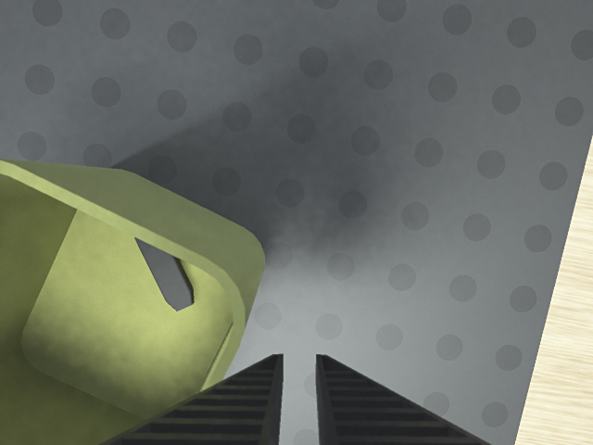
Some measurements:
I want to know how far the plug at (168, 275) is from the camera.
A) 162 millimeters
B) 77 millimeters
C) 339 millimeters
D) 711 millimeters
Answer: A)
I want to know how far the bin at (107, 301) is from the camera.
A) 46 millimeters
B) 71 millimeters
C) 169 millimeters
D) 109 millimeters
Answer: C)
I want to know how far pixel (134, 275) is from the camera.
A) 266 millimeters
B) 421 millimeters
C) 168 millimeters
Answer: C)
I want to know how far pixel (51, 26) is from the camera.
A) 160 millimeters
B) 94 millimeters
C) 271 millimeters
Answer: A)
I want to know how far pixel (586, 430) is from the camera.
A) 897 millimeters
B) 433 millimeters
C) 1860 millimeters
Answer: A)
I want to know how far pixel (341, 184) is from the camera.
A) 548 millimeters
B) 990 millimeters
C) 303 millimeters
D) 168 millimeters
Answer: D)
